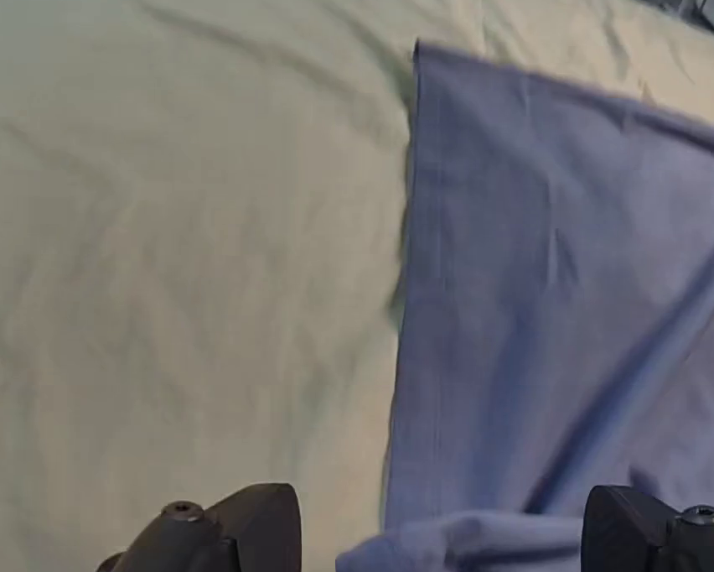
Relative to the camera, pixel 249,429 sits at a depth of 0.18 m.
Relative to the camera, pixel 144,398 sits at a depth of 0.19 m.
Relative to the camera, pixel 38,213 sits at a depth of 0.24 m.
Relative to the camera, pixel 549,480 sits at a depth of 0.18 m.
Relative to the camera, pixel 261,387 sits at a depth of 0.20 m.
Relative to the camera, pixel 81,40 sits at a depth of 0.37 m.
